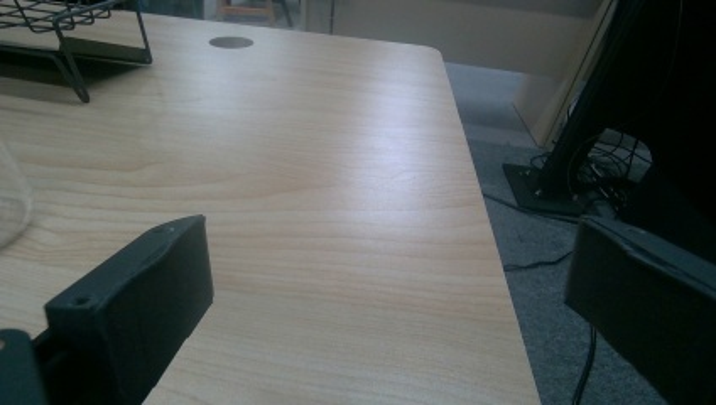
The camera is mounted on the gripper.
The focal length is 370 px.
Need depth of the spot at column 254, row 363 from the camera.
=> 0.131m
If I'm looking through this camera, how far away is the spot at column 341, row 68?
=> 0.387m
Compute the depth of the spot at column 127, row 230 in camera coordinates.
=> 0.177m
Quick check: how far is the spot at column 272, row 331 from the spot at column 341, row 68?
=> 0.311m
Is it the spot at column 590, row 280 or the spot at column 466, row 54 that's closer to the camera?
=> The spot at column 590, row 280
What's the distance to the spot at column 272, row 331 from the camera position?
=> 0.142m
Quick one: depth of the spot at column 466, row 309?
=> 0.158m
